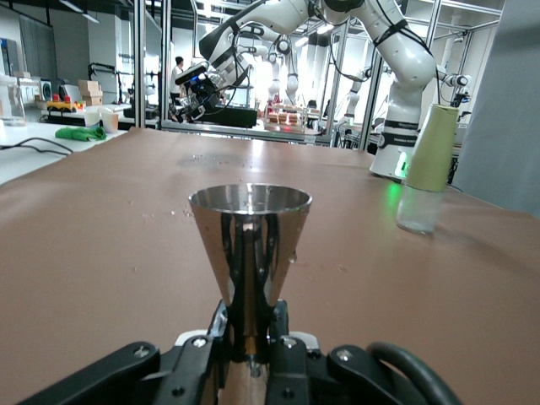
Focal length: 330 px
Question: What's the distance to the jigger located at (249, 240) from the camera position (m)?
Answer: 0.109 meters

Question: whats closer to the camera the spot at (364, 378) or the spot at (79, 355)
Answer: the spot at (364, 378)

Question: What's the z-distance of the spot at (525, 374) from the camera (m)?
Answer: 0.294 meters

